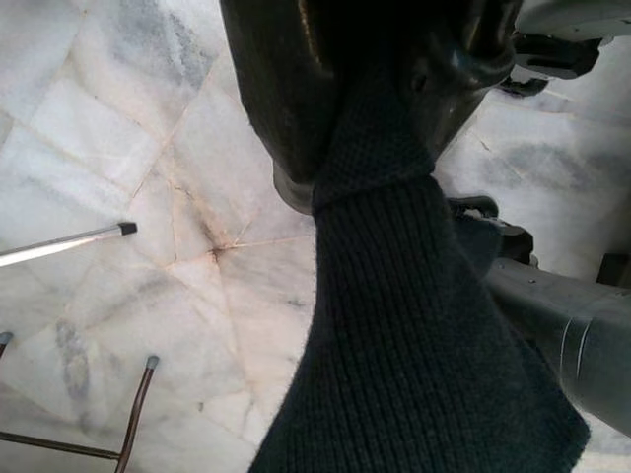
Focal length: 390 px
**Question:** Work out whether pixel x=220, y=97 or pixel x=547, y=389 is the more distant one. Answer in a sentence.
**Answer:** I'd go with pixel x=220, y=97.

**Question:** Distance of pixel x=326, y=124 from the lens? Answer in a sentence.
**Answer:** The depth is 6.5 cm.

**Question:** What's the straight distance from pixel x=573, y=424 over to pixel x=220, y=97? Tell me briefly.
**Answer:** About 77.9 cm.

